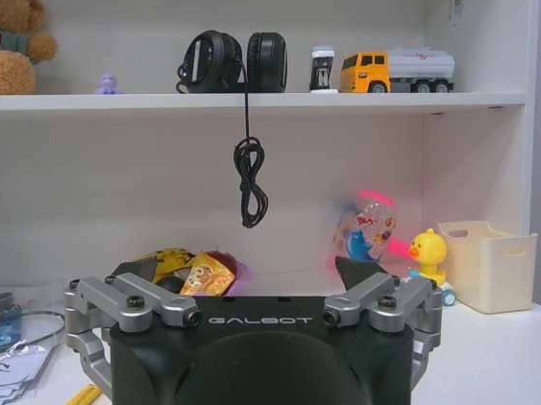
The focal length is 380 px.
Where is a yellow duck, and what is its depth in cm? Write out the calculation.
Position in the image: (429, 247)
Edges: (420, 233), (443, 283)
Size in the image = sqrt((443 - 420)^2 + (283 - 233)^2) = 55 px
True size ≈ 9.0 cm
Distance from the camera = focal length * true size / size in the image = 380 * 9.0 / 55 = 62.2 cm
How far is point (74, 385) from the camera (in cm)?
44.2
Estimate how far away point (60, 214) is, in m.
0.709
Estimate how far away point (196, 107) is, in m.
0.507
